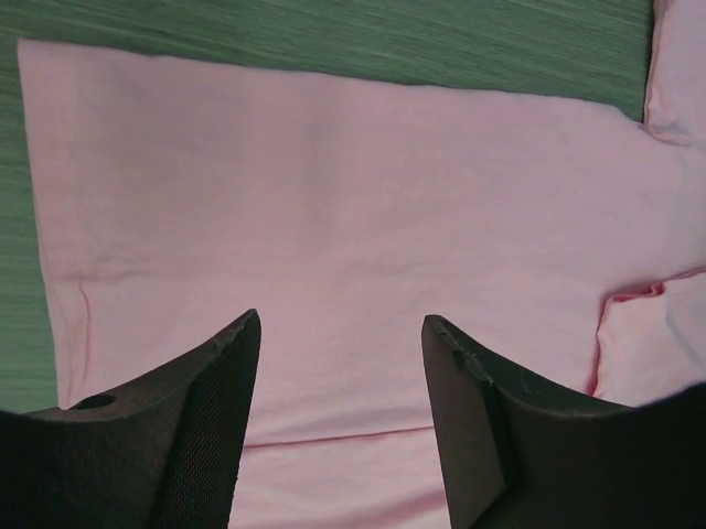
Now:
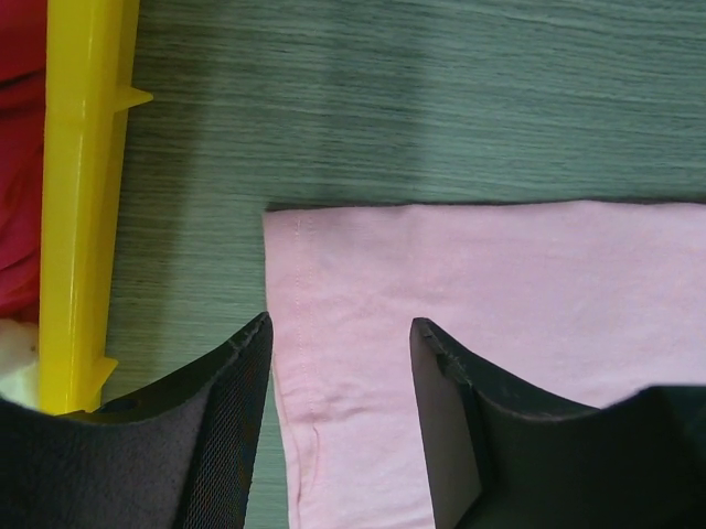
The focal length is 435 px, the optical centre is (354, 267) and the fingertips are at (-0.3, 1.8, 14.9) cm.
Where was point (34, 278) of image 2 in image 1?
out of view
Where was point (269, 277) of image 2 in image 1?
[29, 111]
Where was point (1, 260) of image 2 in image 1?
out of view
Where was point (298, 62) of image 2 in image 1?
out of view
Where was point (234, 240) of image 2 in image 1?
out of view
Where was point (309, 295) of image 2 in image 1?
[72, 135]
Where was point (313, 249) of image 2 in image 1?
[74, 87]
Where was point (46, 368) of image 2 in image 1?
out of view
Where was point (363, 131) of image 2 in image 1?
out of view
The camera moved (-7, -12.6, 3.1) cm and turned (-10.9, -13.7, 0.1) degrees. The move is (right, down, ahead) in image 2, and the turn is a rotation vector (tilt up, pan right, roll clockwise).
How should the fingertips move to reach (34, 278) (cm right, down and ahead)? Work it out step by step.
Same point in image 1: out of view, so can't triangulate
Depth ≈ 14.4 cm
Right of the camera = (x − centre x) × depth / focal length = (34 − 354) × 14.4 / 435 = -10.6 cm
Down from the camera = (y − centre y) × depth / focal length = (278 − 267) × 14.4 / 435 = 0.4 cm
From the fingertips = (right, down, depth) − fingertips = (-10.6, 0.4, 14.4) − (-0.3, 1.8, 14.9) = (-10.3, -1.4, -0.5) cm
If I closed now, would that point be between the fingertips? no
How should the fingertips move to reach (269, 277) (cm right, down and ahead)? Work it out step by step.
Same point in image 1: (29, 111)
Lens distortion: small
With the camera's turn undone = (29, 111) rotated by (10.9, 13.7, -0.1) degrees = (150, 40)
Parallax in y = 40 − 277 = -237 px
Pixels from centre = 40 − 267 = -227 px
Depth = (focal length × move down − pixels from centre × move ahead) / parallax = (435 × (-12.6) − (-227) × 3.1) / (-237) = (-5481 − (-703.7)) / (-237) = -4777.3 / (-237) = 20.2 cm
Right of the camera = (x − centre x) × depth / focal length = (269 − 354) × 20.2 / 435 = -3.9 cm
Down from the camera = (y − centre y) × depth / focal length = (277 − 267) × 20.2 / 435 = 0.5 cm
From the fingertips = (right, down, depth) − fingertips = (-3.9, 0.5, 20.2) − (-0.3, 1.8, 14.9) = (-3.6, -1.3, 5.3) cm
If I closed now, would that point be between the fingertips? no
